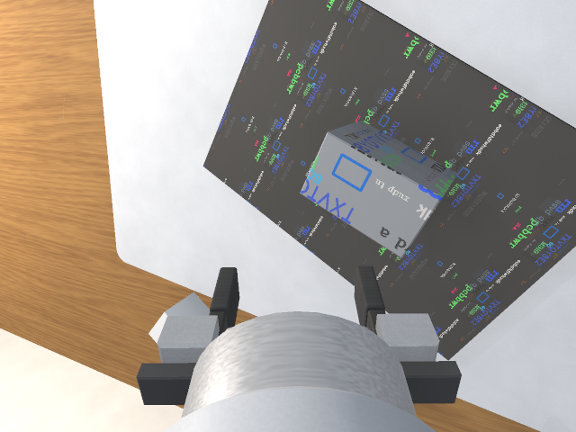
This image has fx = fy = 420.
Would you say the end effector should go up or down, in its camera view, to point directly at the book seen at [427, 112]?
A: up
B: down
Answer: A
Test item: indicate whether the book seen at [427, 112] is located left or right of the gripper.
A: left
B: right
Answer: B
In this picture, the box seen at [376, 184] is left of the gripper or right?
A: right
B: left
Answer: A
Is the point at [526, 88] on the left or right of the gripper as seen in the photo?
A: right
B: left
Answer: A
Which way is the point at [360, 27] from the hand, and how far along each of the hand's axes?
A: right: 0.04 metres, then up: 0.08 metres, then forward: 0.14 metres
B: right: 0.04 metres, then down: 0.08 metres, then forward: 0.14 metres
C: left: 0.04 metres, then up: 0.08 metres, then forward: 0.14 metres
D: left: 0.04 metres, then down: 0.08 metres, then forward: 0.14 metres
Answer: A
